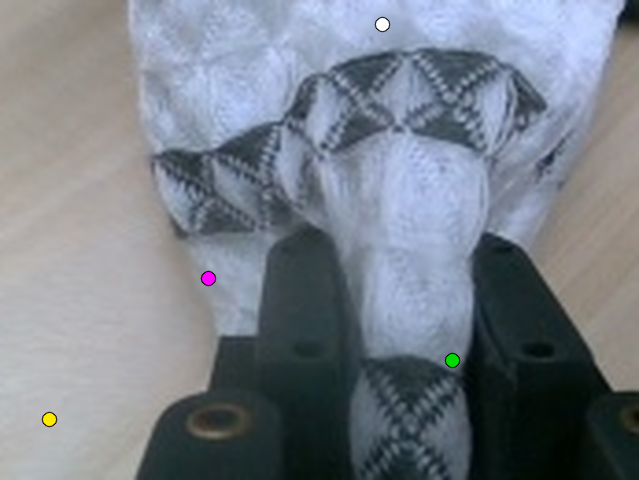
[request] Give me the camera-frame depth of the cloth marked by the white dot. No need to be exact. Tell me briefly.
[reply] 0.09 metres.
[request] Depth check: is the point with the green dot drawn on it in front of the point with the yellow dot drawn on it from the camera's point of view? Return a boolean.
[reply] True
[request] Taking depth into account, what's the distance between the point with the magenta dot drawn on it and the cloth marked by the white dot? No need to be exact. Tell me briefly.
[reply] 0.04 metres
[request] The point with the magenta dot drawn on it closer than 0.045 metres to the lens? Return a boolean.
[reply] False
